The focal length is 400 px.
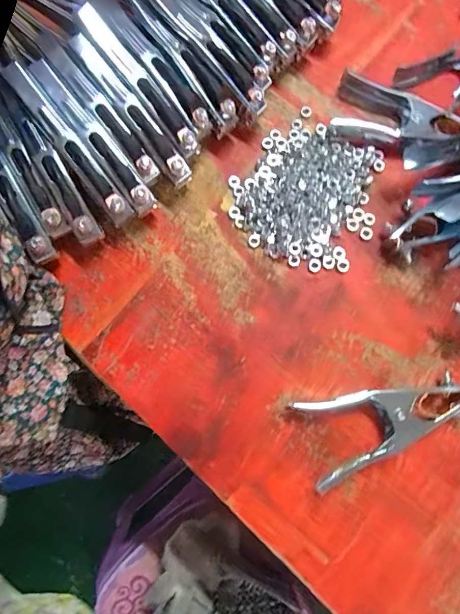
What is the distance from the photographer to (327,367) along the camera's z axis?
1.313ft

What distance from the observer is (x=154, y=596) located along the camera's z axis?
57.2 centimetres

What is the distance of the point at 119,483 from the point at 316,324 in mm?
1003

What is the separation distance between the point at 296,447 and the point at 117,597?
0.462 meters

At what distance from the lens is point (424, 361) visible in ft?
1.317

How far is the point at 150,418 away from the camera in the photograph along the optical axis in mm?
388

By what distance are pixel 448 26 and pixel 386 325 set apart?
0.380 meters

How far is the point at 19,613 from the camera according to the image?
0.366m

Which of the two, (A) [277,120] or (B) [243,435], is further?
(A) [277,120]

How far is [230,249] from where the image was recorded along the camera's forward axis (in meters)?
0.426

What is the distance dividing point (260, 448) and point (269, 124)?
350 millimetres

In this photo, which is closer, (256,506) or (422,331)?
(256,506)

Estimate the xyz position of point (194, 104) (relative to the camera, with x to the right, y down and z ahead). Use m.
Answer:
(-0.036, -0.207, 0.410)

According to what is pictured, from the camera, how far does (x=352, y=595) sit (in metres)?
0.353

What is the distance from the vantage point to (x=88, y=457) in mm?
510

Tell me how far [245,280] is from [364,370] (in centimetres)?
15.1

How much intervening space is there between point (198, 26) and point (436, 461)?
0.488 meters

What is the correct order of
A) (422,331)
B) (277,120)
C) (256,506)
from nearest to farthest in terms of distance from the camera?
1. (256,506)
2. (422,331)
3. (277,120)

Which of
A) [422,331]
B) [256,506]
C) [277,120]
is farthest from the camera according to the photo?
[277,120]

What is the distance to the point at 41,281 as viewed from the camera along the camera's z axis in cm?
39.3

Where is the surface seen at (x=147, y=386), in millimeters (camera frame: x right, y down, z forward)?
(-81, 78, 395)

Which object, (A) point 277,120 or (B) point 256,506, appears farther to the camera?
(A) point 277,120

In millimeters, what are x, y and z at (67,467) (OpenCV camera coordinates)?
(-207, 205, 511)
